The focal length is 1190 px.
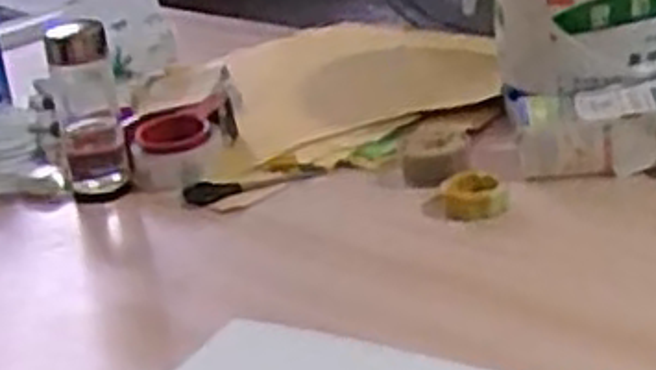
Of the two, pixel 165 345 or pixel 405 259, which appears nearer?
pixel 165 345

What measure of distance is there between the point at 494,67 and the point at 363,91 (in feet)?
0.560

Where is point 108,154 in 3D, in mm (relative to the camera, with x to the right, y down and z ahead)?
(-245, -34, 1323)

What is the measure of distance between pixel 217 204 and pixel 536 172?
333 mm

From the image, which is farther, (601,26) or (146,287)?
(601,26)

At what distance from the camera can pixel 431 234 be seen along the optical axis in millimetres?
1149

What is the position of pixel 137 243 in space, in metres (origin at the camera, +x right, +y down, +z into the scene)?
(-0.193, 0.059, 1.202)

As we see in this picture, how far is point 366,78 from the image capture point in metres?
1.542

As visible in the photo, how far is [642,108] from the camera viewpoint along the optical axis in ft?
3.981

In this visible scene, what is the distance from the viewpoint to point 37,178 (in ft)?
4.433

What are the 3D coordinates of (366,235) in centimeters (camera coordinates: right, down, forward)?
(3.8, 5.0, 117.2)

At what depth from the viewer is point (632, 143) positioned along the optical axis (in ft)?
4.005

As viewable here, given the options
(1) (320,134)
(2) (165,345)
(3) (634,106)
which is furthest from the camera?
(1) (320,134)

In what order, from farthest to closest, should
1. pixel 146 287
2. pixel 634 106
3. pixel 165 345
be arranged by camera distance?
pixel 634 106 → pixel 146 287 → pixel 165 345

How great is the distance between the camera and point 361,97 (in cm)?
150.2

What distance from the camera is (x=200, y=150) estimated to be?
131.7 centimetres

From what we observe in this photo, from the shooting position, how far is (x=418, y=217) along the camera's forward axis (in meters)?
1.191

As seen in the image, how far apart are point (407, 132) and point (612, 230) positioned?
0.327 m

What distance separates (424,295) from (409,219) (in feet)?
0.493

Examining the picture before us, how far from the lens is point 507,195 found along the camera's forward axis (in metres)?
1.178

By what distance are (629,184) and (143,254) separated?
48.9 cm

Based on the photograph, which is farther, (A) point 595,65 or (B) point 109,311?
(A) point 595,65

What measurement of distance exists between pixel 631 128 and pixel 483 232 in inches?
7.74
